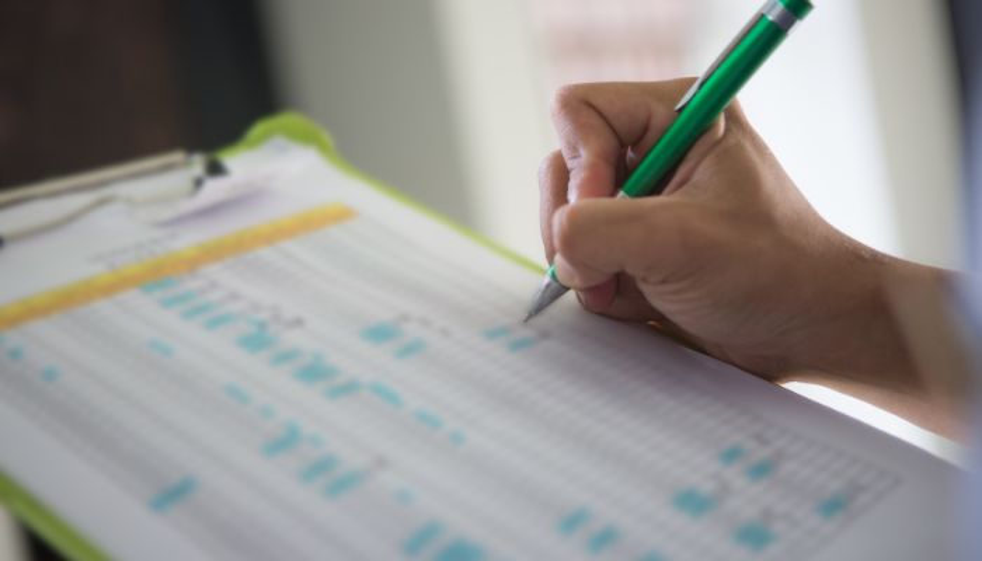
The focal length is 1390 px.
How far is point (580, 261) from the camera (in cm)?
37.5
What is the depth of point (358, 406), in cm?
35.2
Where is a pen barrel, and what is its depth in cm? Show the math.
Pixel: (704, 108)
Opposite edges: (630, 197), (775, 24)
Span in the image = sqrt((775 - 630)^2 + (197 - 24)^2) = 226 px
Real span: about 6.3 cm
Distance from the camera = focal length * real span / span in the image = 1390 * 6.3 / 226 = 38.7 cm
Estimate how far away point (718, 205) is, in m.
0.38
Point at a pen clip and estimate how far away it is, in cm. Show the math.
Pixel: (718, 61)
Opposite edges: (675, 111), (763, 9)
Span in the image = sqrt((763 - 675)^2 + (111 - 9)^2) = 135 px
Real span: about 3.9 cm
Distance from the camera = focal length * real span / span in the image = 1390 * 3.9 / 135 = 40.2 cm
